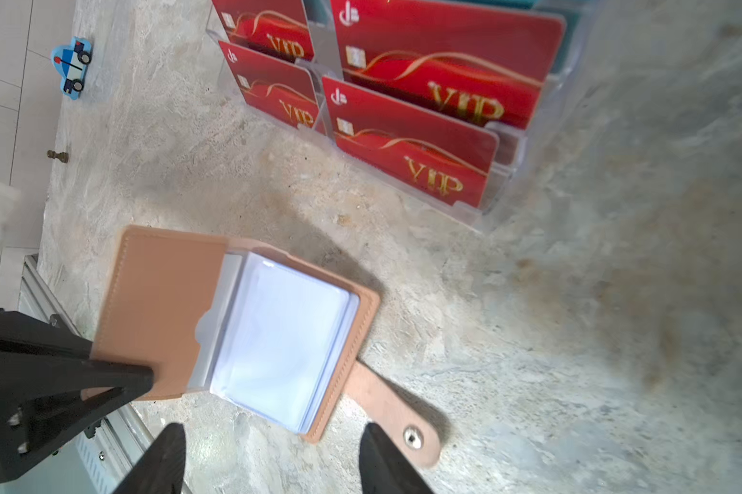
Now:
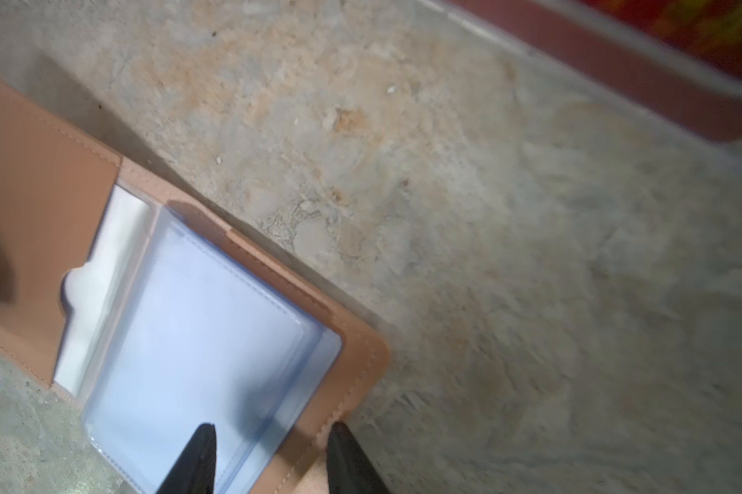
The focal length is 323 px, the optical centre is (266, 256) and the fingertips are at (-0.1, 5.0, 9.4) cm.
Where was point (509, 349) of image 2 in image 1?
[415, 317]
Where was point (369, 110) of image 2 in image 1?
[350, 215]
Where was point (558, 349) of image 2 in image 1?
[435, 314]
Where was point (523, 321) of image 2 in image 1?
[419, 302]
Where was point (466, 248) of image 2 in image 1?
[392, 271]
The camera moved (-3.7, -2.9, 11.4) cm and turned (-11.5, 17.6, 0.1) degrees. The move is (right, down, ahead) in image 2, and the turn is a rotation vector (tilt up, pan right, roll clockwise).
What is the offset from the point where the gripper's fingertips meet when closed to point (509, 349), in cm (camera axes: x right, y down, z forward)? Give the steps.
Match in image 1: (415, 317)
Lens distortion: small
Corrected for the turn = (415, 317) rotated by (11.5, -17.6, -0.1) degrees = (305, 249)
Disparity in x = 305 − 509 = -204 px
Pixels from centre = 305 − 266 = 39 px
Depth = (focal length × move right − pixels from centre × move ahead) ÷ disparity = (323 × (-3.7) − 39 × 11.4) ÷ (-204) = (-1195.1 − 444.6) ÷ (-204) = -1639.7 ÷ (-204) = 8.0 cm
Right of the camera = (x − centre x) × depth ÷ focal length = (509 − 266) × 8.0 ÷ 323 = 6.0 cm
Down from the camera = (y − centre y) × depth ÷ focal length = (349 − 256) × 8.0 ÷ 323 = 2.3 cm
From the fingertips = (right, down, depth) − fingertips = (6.0, 2.3, 8.0) − (-0.1, 5.0, 9.4) = (6.1, -2.7, -1.4) cm
Between the fingers? no
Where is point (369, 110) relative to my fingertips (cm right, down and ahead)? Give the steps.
Match in image 1: (350, 215)
Lens distortion: small
Corrected for the turn = (350, 215) rotated by (11.5, -17.6, -0.1) degrees = (250, 148)
Disparity in x = 250 − 369 = -119 px
Pixels from centre = 250 − 266 = -16 px
Depth = (focal length × move right − pixels from centre × move ahead) ÷ disparity = (323 × (-3.7) − (-16) × 11.4) ÷ (-119) = (-1195.1 − (-182.4)) ÷ (-119) = -1012.7 ÷ (-119) = 8.5 cm
Right of the camera ≈ 2.7 cm
Down from the camera ≈ -3.7 cm
From the fingertips = (right, down, depth) − fingertips = (2.7, -3.7, 8.5) − (-0.1, 5.0, 9.4) = (2.8, -8.7, -0.9) cm
Between the fingers? no
